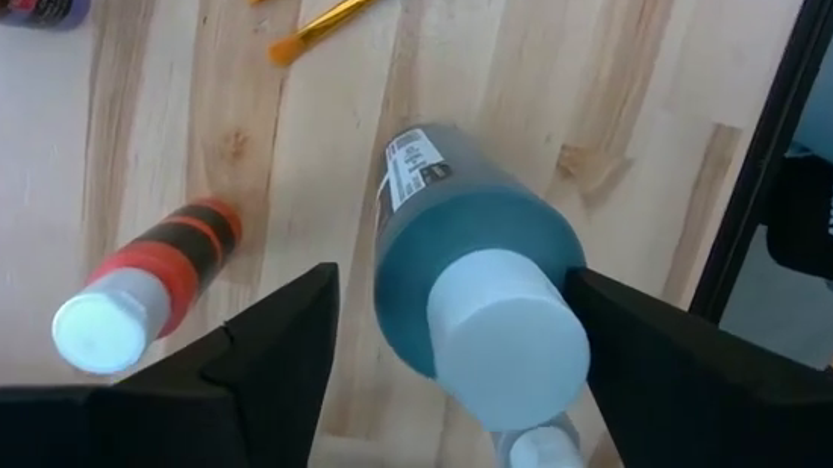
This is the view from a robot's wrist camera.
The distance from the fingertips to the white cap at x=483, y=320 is 3.1 centimeters.
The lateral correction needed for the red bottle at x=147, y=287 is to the left.
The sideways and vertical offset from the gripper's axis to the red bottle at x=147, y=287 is 9.4 centimeters left and 2.4 centimeters down.
